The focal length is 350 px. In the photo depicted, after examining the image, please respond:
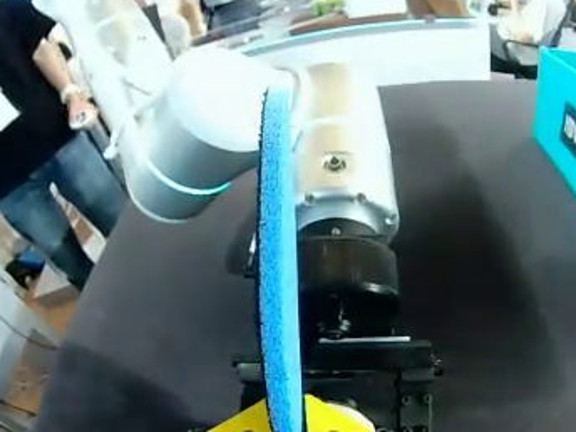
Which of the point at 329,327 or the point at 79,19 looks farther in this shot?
the point at 79,19

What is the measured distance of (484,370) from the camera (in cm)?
22.2

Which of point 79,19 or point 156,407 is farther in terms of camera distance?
point 79,19

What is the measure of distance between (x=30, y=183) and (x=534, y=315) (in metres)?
1.177

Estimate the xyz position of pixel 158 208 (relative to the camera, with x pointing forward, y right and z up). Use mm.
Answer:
(325, -125, 10)

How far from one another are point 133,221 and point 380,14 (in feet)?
3.306

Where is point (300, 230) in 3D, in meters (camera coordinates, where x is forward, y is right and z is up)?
(0.240, 0.009, -0.010)

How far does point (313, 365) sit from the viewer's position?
20.1cm

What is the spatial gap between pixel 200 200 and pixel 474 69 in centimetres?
110.6

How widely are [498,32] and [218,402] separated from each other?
205.3 cm

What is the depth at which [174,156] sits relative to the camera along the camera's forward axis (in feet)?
0.900

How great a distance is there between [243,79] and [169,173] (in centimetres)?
9.9

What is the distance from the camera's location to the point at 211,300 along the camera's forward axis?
1.141 ft

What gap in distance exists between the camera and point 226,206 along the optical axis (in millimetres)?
463

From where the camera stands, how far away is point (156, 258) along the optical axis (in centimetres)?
42.3

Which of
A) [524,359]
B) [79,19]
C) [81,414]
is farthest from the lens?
[79,19]

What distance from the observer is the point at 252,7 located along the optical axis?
1655 millimetres

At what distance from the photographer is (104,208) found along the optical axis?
1.049 metres

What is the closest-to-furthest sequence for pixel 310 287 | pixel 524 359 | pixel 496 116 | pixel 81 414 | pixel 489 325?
pixel 310 287
pixel 524 359
pixel 489 325
pixel 81 414
pixel 496 116

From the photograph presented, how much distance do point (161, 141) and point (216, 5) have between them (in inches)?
66.40

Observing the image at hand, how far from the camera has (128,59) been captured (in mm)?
315

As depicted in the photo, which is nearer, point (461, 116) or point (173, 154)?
point (173, 154)

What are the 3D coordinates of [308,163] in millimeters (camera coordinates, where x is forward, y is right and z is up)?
(257, 15, 39)
